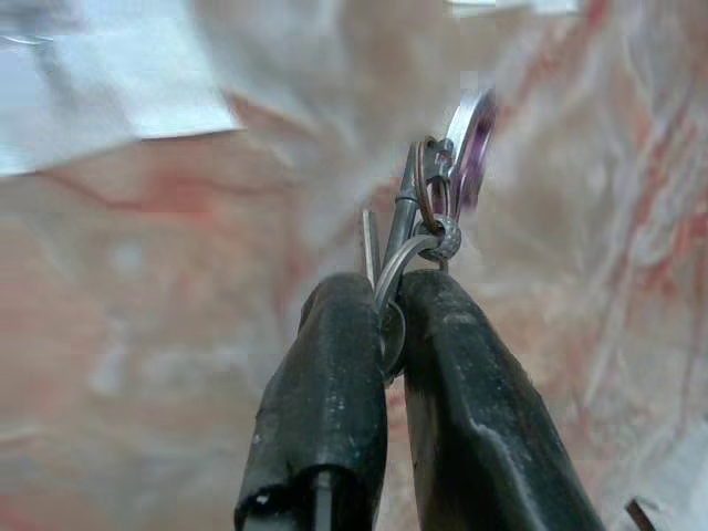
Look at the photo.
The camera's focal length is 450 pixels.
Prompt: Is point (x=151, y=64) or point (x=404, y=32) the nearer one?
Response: Point (x=151, y=64)

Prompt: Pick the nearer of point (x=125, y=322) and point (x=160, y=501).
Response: Point (x=125, y=322)

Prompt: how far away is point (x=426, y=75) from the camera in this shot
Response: 18.9 cm

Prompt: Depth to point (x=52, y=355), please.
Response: 14.5 cm

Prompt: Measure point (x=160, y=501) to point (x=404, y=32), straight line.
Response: 21.7 cm

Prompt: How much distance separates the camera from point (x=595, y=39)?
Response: 24.0 cm

